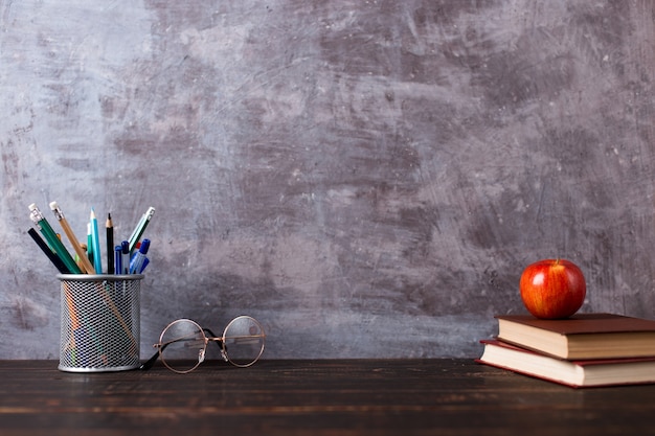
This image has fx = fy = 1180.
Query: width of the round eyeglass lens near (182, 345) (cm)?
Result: 4.9 cm
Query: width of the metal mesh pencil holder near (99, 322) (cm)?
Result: 8.2 cm
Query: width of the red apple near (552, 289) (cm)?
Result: 7.1 cm
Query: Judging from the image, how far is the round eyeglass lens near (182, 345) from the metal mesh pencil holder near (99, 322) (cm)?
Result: About 9.3 cm.
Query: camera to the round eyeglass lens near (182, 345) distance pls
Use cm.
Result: About 126.2 cm.
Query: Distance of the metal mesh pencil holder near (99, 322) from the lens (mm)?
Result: The metal mesh pencil holder near (99, 322) sits about 1226 mm away.
